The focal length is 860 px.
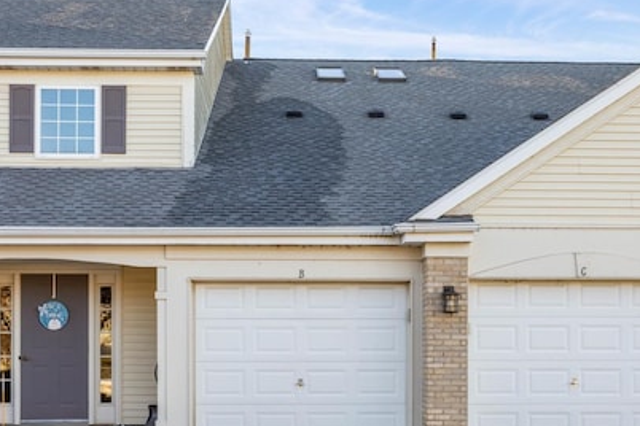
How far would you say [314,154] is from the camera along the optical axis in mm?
13569

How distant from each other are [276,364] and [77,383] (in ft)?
11.2

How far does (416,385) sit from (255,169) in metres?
4.07

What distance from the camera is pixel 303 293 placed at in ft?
38.3

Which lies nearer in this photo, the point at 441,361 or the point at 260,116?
the point at 441,361

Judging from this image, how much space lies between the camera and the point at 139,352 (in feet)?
42.3

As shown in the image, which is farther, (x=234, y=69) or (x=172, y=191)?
(x=234, y=69)

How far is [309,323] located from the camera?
11636 mm

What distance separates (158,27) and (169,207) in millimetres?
4038

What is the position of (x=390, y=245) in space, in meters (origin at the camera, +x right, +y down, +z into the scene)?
(0.94, 0.44, 11.48)

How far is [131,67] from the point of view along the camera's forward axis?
43.3 ft

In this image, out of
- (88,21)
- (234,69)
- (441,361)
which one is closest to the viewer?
(441,361)

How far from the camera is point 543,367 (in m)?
11.4

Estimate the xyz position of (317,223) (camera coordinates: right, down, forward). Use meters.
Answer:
(-0.03, 0.14, 11.41)

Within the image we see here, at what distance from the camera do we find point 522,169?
1121cm

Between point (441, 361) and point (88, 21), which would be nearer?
point (441, 361)

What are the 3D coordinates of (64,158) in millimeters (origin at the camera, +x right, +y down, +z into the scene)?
(-3907, -839, 13090)

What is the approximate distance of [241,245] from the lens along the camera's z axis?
11.4 meters

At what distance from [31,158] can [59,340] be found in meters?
2.83

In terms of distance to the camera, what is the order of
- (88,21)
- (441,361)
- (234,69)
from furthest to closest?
1. (234,69)
2. (88,21)
3. (441,361)

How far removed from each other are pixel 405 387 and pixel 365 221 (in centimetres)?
230

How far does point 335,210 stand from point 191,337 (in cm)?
260

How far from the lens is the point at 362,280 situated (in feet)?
38.0
